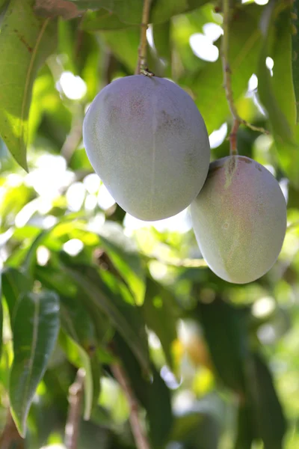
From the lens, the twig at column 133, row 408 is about 95.3 centimetres away.
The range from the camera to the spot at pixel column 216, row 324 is 121.0 centimetres.
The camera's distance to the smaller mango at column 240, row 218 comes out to 67.0 centimetres.
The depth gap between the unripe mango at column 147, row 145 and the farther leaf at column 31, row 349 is 9.8 centimetres.
